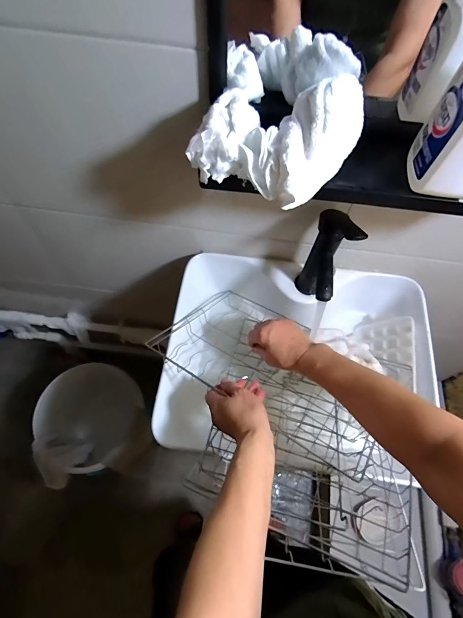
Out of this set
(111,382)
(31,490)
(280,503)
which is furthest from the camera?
(31,490)

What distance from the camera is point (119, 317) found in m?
1.064

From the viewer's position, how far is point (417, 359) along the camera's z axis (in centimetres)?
60.1

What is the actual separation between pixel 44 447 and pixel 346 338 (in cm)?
87.3

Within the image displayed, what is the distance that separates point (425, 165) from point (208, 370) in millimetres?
500

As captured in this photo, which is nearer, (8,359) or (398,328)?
(398,328)

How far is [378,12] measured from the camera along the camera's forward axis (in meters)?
0.650

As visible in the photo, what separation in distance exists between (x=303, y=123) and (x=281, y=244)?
0.305 metres

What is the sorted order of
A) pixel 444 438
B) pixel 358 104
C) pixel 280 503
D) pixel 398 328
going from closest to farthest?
pixel 444 438 → pixel 358 104 → pixel 280 503 → pixel 398 328

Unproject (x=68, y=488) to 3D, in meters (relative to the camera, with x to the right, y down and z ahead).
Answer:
(-0.645, 0.708, 1.336)

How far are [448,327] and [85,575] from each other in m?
1.523

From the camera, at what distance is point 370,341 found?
68.9 cm

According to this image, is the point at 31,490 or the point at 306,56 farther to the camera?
the point at 31,490

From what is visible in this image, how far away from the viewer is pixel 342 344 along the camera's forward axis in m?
0.586

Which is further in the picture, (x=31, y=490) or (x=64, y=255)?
(x=31, y=490)

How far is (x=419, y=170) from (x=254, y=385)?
37.2 centimetres

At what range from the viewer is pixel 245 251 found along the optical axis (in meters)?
0.670

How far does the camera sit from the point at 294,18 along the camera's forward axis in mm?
715

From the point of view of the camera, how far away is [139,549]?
4.490 ft

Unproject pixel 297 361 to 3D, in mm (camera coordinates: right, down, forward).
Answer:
(101, 80, 516)

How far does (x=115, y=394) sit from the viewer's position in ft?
3.667

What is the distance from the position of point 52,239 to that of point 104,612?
1329mm

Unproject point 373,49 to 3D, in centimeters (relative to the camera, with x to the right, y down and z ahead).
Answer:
(29.0, -53.0, 68.9)
